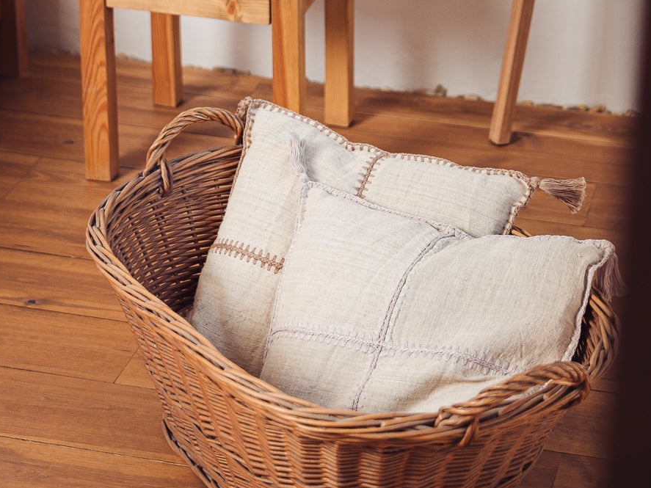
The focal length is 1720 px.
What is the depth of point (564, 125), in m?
3.002
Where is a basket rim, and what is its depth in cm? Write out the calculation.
Pixel: (327, 419)
Endpoints: (86, 246), (568, 406)
Size in the image = sqrt((568 - 86)^2 + (406 - 246)^2) = 508 px
Actual size ≈ 55.4 cm
Distance = focal length * actual size / size in the image = 1720 * 55.4 / 508 = 187.6 cm
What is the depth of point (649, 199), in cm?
104.6
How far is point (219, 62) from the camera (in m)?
3.195
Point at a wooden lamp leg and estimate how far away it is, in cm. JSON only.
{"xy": [519, 19], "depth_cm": 284.2}
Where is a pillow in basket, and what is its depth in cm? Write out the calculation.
Pixel: (344, 171)
Endpoints: (209, 253), (584, 180)
Size in the image = sqrt((584 - 209)^2 + (253 - 180)^2) = 382 px
Actual size ≈ 49.0 cm
Distance = focal length * actual size / size in the image = 1720 * 49.0 / 382 = 220.6 cm
